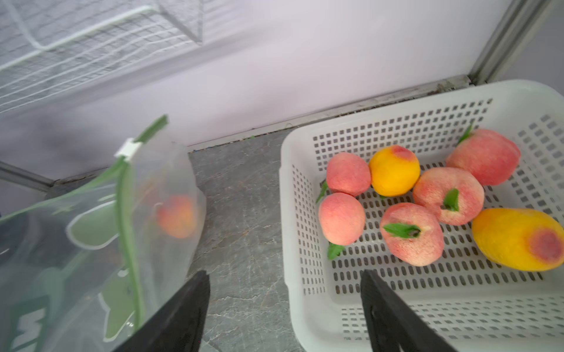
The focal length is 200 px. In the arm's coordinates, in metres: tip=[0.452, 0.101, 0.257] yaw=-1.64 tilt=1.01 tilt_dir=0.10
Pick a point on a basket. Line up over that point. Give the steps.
Basket: pixel (300, 213)
Going straight down, the gripper lands at: (325, 291)
Offset right in the image ≈ -0.021 m
Offset up in the image ≈ 0.092 m
Image right, in the arm's axes = (cos(yaw), sin(yaw)) = (cos(-1.64), sin(-1.64)) = (-0.069, -0.998)
Image up, in the arm's axes = (-sin(yaw), cos(yaw)) = (0.998, -0.069)
Move = offset right × image right + offset up × image up = -0.021 × (-0.069, -0.998) + 0.092 × (0.998, -0.069) = (0.093, 0.015) m
New position = tip + move = (0.452, 0.101) + (0.093, 0.015) = (0.545, 0.116) m
Distance to move = √(0.093² + 0.015²) = 0.094 m
Lined up already (within 0.02 m)? 0.094 ≥ 0.02, so no
